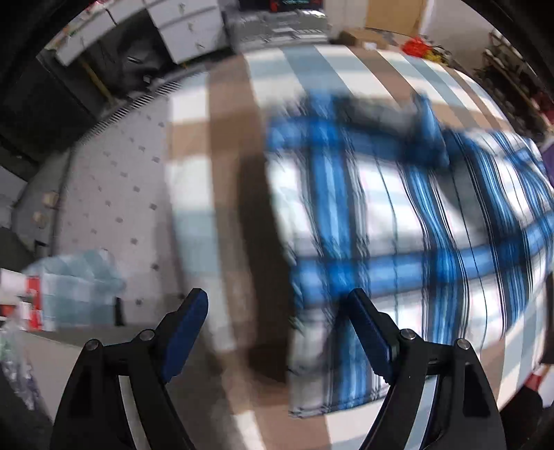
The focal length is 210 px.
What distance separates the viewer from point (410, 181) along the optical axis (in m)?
0.13

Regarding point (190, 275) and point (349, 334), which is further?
point (190, 275)

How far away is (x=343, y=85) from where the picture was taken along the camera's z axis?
18.0cm

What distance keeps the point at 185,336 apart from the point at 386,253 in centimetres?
11.1

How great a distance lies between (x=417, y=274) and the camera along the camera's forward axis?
0.11 metres

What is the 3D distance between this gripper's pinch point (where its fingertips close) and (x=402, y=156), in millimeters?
130

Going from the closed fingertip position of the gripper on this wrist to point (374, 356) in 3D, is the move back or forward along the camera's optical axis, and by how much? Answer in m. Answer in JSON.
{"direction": "back", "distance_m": 0.061}

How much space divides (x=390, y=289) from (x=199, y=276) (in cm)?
12.5

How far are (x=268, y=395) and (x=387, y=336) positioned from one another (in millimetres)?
106

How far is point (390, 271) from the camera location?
111 millimetres

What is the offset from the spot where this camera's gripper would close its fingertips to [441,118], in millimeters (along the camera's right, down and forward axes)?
(193, -173, 40)

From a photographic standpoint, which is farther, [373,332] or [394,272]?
[394,272]

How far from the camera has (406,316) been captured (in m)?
0.11

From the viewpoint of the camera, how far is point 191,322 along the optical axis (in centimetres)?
8.1

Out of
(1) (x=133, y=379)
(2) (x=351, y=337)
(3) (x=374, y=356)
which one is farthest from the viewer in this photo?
(2) (x=351, y=337)

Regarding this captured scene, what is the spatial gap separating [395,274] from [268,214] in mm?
93

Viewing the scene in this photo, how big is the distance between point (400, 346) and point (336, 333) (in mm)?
42

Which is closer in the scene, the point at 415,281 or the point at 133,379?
the point at 133,379

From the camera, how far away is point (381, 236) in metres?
0.11

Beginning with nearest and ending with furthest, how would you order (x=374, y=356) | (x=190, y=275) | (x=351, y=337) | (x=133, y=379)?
(x=133, y=379) < (x=374, y=356) < (x=351, y=337) < (x=190, y=275)

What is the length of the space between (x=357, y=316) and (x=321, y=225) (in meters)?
0.05

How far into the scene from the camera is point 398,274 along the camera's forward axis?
111 millimetres

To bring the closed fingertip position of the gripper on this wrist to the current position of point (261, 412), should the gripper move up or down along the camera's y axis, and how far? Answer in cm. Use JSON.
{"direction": "down", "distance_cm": 9.5}

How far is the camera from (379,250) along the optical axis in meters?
0.11

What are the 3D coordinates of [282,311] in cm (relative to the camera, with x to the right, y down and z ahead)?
(0.2, 5.0, 13.6)

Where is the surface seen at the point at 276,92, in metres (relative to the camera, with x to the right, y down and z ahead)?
(-0.003, -0.141, 0.178)

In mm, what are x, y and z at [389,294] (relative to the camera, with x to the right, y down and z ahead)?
(63, 34, 109)
